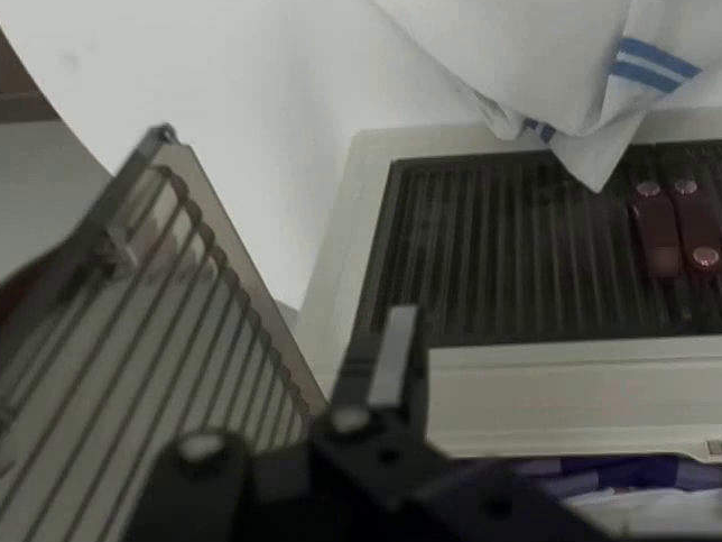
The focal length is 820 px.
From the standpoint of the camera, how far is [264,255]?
78.4 centimetres

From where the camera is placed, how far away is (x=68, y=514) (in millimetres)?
260

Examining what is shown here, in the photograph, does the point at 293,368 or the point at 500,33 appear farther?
the point at 500,33

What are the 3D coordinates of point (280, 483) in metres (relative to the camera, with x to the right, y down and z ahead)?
(-0.010, 0.028, 0.113)

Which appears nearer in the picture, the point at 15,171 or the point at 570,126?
the point at 570,126

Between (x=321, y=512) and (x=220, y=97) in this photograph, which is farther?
(x=220, y=97)

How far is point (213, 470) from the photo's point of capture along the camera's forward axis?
0.106m

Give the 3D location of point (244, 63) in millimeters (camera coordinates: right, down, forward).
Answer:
(-88, -161, 657)

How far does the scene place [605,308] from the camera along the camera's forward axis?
1.512 feet

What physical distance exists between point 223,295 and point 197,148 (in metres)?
0.392

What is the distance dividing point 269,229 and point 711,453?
0.474 metres

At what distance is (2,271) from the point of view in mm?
1342

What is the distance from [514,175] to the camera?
0.595m

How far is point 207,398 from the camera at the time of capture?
1.084 ft

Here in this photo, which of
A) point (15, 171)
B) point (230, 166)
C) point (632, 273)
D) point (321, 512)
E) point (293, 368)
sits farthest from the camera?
point (15, 171)

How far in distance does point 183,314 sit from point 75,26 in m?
0.423

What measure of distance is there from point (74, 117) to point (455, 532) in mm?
699

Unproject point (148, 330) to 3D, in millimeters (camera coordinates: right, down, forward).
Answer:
(-72, 20, 302)

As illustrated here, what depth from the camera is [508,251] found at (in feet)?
1.722

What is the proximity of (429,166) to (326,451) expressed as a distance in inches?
20.88

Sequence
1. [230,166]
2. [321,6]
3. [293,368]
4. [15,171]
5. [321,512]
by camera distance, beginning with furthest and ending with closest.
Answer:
[15,171], [230,166], [321,6], [293,368], [321,512]

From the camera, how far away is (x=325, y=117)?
0.676 m

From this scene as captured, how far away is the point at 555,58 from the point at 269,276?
380mm
